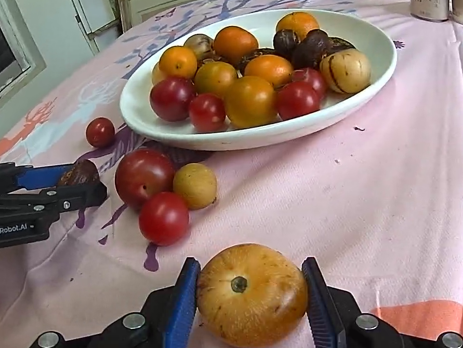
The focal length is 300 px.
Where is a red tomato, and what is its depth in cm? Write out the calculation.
Position in the image: (163, 222)
Edge pixels: (145, 236), (185, 201)
Size in the image = √((185 - 145)² + (236 - 201)²) = 53 px
True size ≈ 3.0 cm
Depth = focal length × true size / size in the image = 300 × 3.0 / 53 = 17.0 cm
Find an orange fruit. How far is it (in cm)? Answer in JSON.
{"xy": [232, 41], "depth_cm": 26.6}
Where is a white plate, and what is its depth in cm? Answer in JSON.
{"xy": [369, 38], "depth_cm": 24.6}
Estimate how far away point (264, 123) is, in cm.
20.1
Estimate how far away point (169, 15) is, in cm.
61.7
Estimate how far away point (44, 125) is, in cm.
34.8
